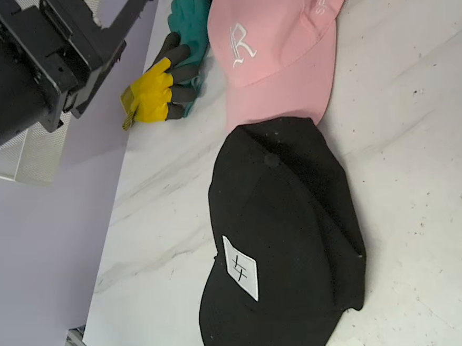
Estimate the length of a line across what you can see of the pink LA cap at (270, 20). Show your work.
Actual size ~ 15.3 cm
Opposite edges: (211, 8), (336, 35)
Size in the image = sqrt((336 - 211)**2 + (35 - 8)**2) = 128 px
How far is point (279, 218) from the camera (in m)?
0.31
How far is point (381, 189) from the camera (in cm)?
32.7
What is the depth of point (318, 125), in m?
0.39
